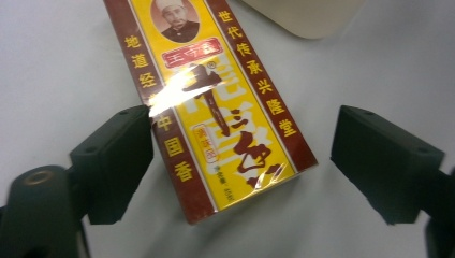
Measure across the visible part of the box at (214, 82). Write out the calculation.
Physical span: about 5.6 cm
Edge pixels: (150, 111), (261, 62)
Span in the image = sqrt((261 - 150)^2 + (111 - 62)^2) = 121 px
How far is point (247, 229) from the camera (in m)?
0.108
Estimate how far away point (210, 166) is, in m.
0.093
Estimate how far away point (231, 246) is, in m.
0.105
